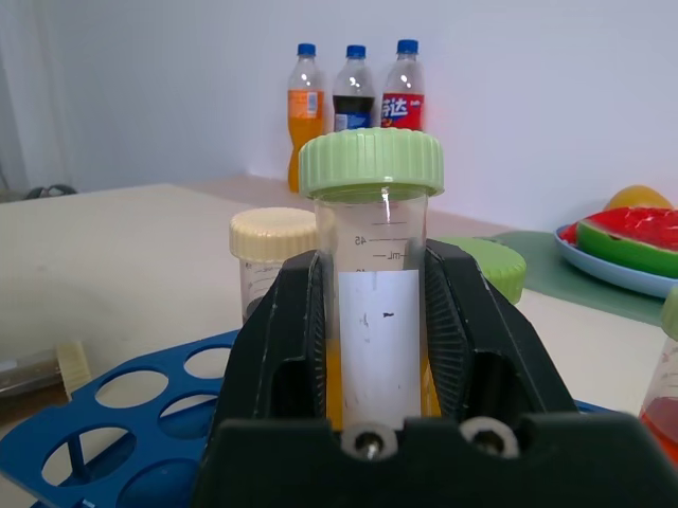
Seen from the camera, the spot at (x=254, y=164) lies at a depth of 944 millimetres.
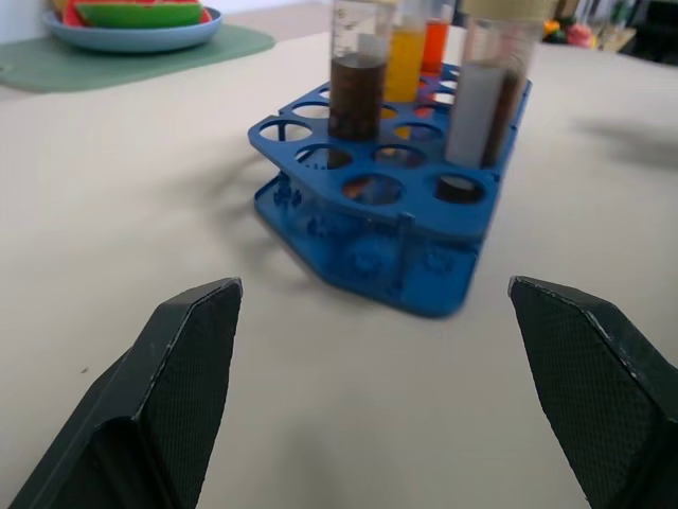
Seen from the camera, the spot at (x=176, y=345) lies at a depth of 67 millimetres.
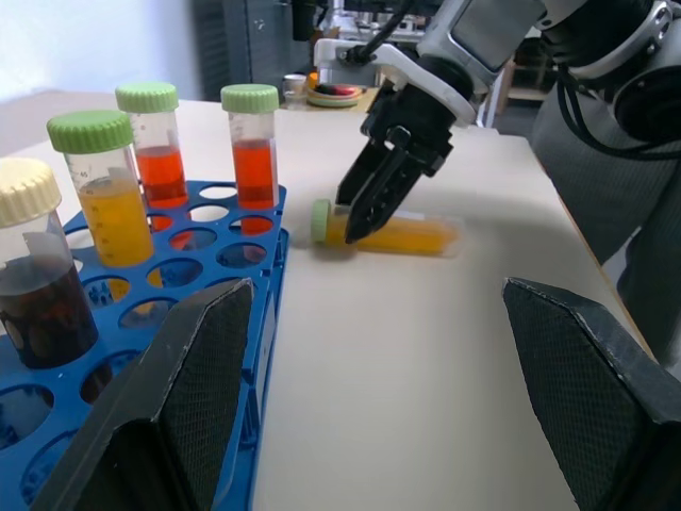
Seen from the camera, the spot at (x=315, y=331) lies at a depth of 260 millimetres.
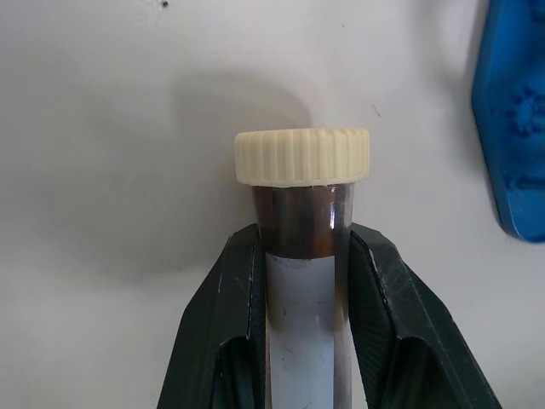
Seen from the camera, the spot at (x=150, y=197) lies at a depth of 100 millimetres.
